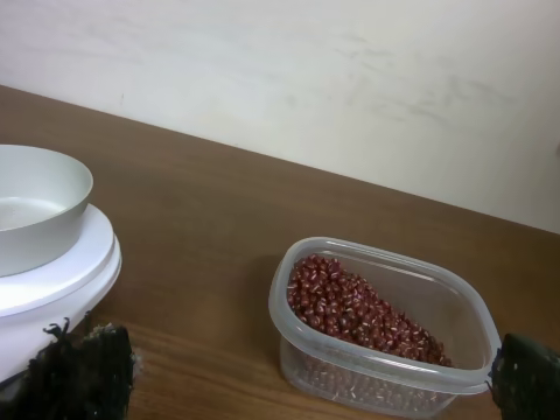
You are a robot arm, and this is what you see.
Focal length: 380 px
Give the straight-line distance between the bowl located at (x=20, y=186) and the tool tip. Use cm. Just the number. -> 32.8
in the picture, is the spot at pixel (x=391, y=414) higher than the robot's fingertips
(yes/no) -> no
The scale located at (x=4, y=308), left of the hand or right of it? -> left
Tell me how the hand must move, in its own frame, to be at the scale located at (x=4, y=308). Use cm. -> left: 19.7, down: 8.3, forward: 11.4
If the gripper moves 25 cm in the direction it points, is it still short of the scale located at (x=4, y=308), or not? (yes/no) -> no
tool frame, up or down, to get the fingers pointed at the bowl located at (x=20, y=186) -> down
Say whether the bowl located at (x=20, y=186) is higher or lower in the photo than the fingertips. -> higher
